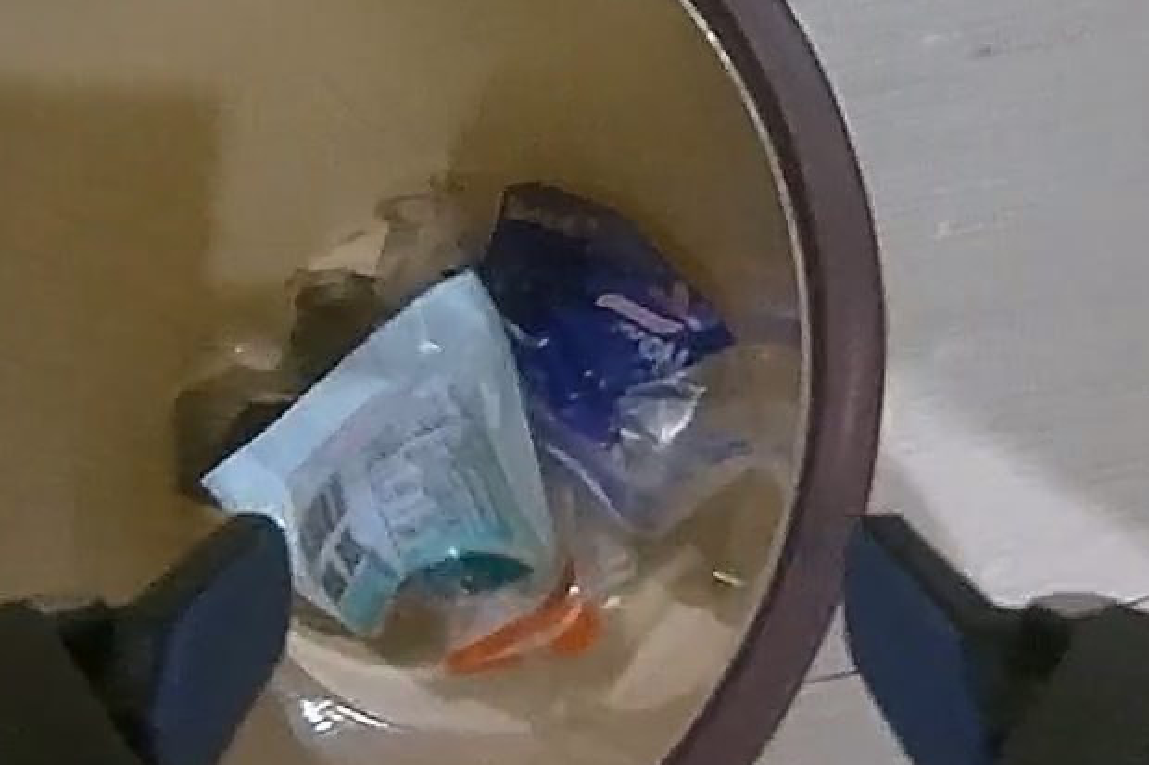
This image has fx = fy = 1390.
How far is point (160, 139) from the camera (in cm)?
35.4
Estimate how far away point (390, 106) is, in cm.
38.8
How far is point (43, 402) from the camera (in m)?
0.363
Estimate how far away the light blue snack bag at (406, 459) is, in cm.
42.1
